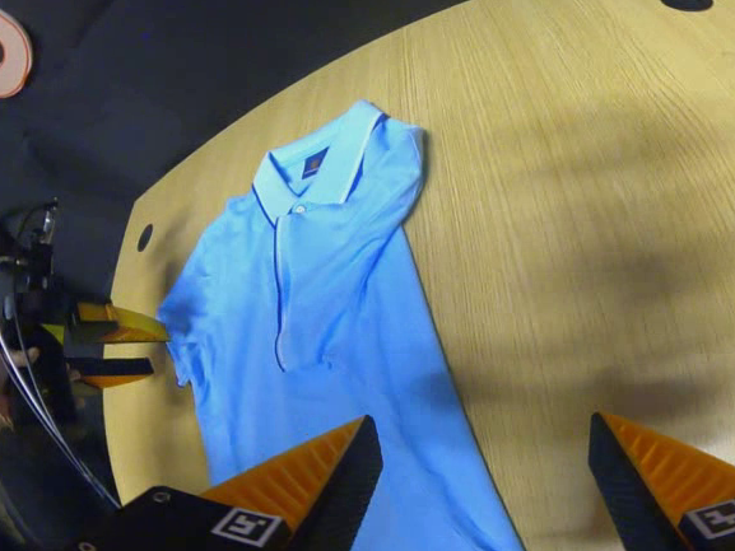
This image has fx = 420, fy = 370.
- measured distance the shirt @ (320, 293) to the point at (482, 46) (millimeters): 316
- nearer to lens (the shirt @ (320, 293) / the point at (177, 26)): shirt @ (320, 293)
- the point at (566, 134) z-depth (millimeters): 251
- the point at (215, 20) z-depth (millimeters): 376
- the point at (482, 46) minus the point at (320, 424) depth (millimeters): 53
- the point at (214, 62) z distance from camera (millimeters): 452
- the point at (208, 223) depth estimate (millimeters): 513
